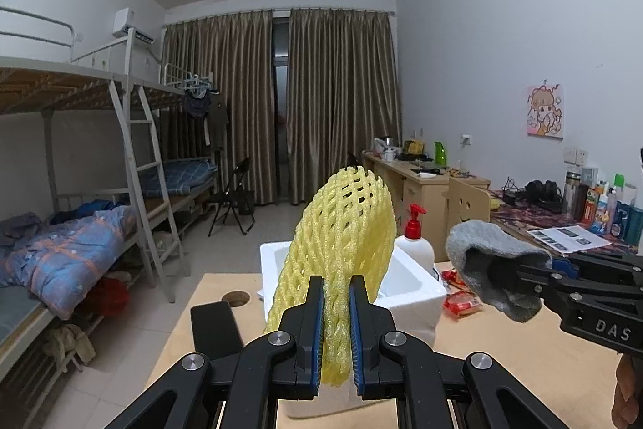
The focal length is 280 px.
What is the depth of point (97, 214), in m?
1.104
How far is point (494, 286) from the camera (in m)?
0.151
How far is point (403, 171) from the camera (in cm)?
202.6
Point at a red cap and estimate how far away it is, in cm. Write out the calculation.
Position in the image: (412, 232)
Endpoints: (412, 239), (418, 205)
Size in pixels = sqrt((418 - 412)**2 + (239 - 205)**2) = 35 px
Real size ~ 5.3 cm
Depth = focal length * real size / size in pixels = 280 * 5.3 / 35 = 42.4 cm
